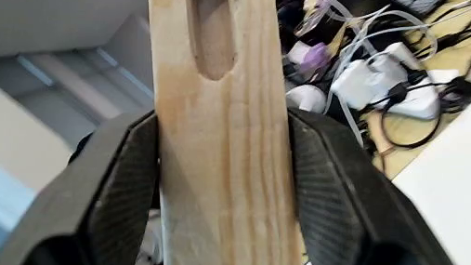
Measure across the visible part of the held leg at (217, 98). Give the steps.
Actual size: about 3.9 cm
Endpoints: (156, 102), (283, 95)
Size in pixels = sqrt((283 - 156)^2 + (102 - 95)^2) = 127 px
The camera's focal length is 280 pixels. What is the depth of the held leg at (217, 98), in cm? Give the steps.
Distance = focal length * actual size / size in pixels = 280 * 3.9 / 127 = 8.6 cm
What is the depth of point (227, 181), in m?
0.082
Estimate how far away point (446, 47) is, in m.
0.587
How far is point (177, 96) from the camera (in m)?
0.085
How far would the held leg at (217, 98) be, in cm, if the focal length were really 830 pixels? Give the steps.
Distance = focal length * actual size / size in pixels = 830 * 3.9 / 127 = 25.5 cm
